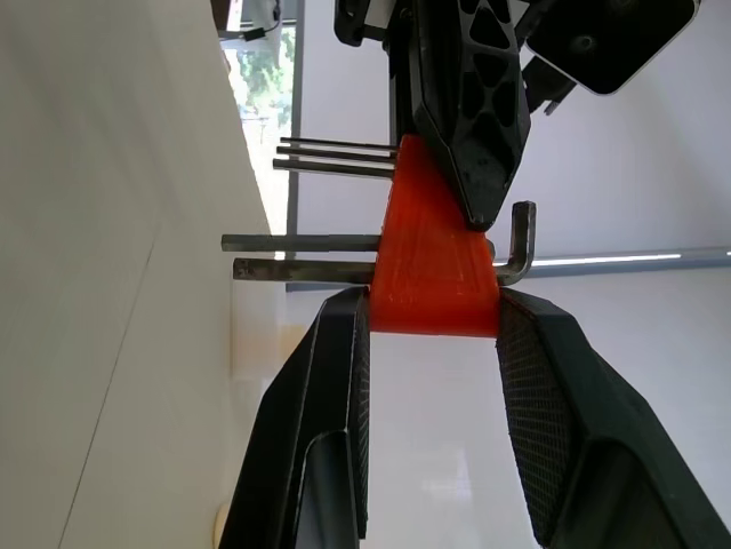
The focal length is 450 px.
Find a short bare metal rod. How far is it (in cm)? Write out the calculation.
Position in the image: (232, 243)
Edge pixels: (222, 243), (378, 243)
Apparent size = 378 - 222 = 156 px
True size ≈ 3.8 cm
Depth = focal length × true size / apparent size = 450 × 3.8 / 156 = 11.0 cm
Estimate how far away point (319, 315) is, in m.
0.083
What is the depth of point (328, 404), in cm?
6.3
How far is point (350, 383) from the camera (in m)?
0.066
